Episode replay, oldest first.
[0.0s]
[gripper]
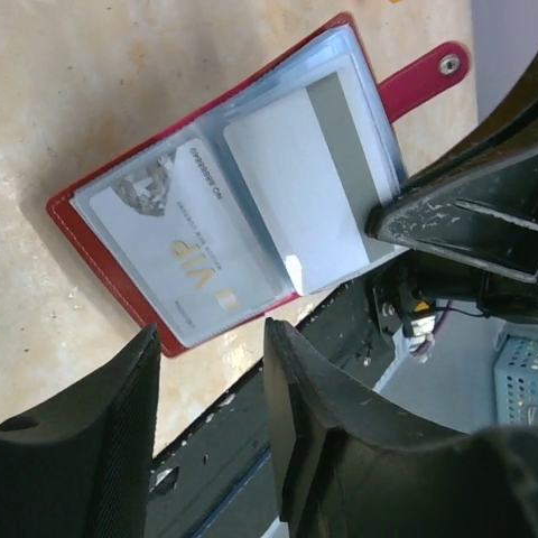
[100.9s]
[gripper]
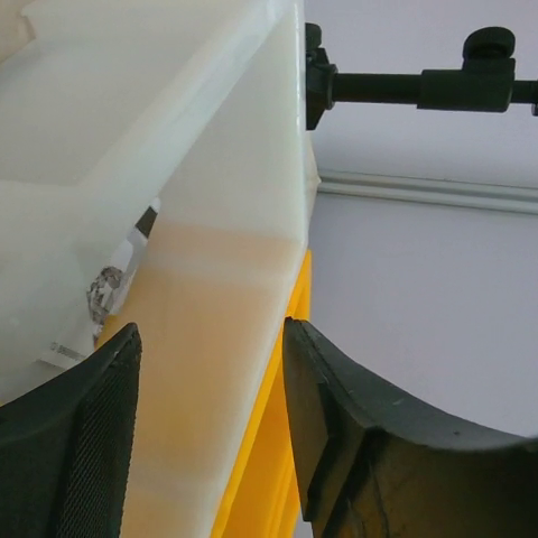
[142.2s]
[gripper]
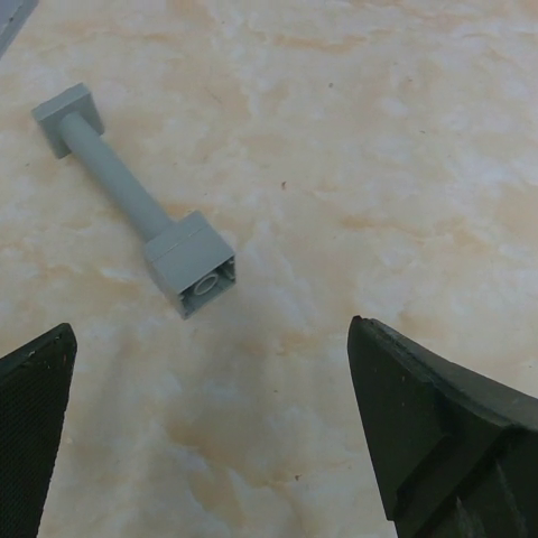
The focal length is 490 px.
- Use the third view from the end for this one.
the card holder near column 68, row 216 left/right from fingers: 65 millimetres to the left
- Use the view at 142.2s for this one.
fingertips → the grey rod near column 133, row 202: 105 millimetres
